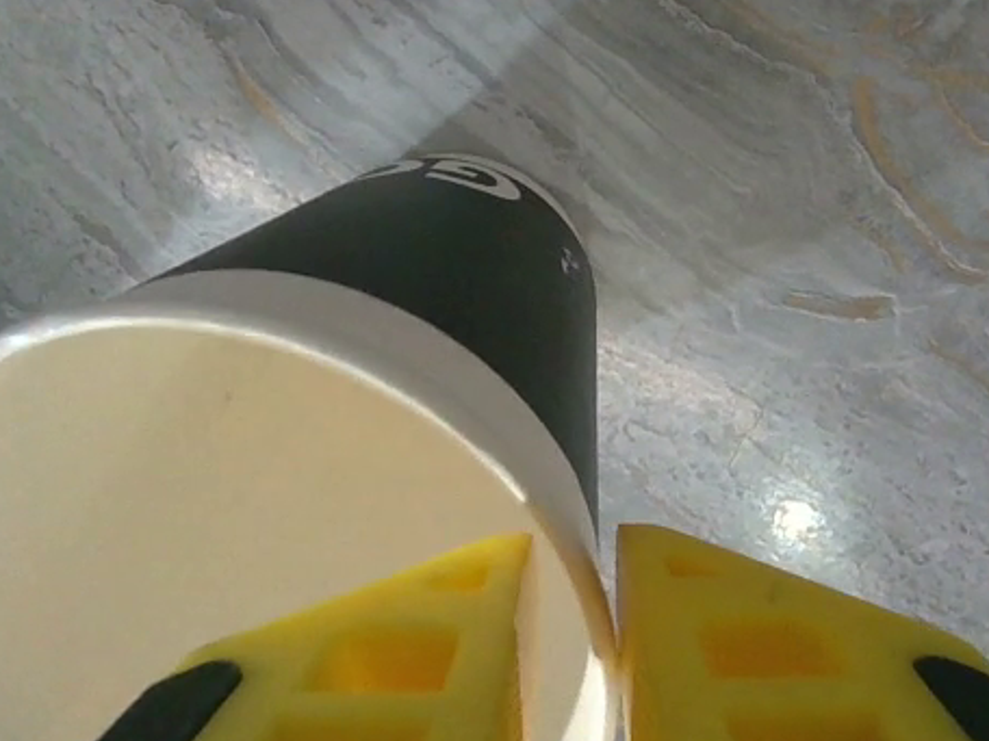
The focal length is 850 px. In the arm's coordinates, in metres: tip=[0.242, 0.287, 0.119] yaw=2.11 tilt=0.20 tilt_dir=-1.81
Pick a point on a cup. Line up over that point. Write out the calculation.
Cup: at (384, 323)
Going straight down, the gripper lands at: (578, 570)
Error right in the picture ≈ -0.019 m
Error up in the picture ≈ 0.029 m
Picture right, in the arm's axes = (cos(yaw), sin(yaw)) = (cos(2.11), sin(2.11)) = (-0.513, 0.858)
Picture up, in the arm's axes = (-sin(yaw), cos(yaw)) = (-0.858, -0.513)
Move = error right × picture right + error up × picture up = -0.019 × (-0.513, 0.858) + 0.029 × (-0.858, -0.513) = (-0.015, -0.031) m
New position = tip + move = (0.242, 0.287) + (-0.015, -0.031) = (0.227, 0.256) m
Length of the move = √((-0.015)² + (-0.031)²) = 0.034 m
Lined up before the move (within 0.02 m)? 0.034 ≥ 0.02, so no
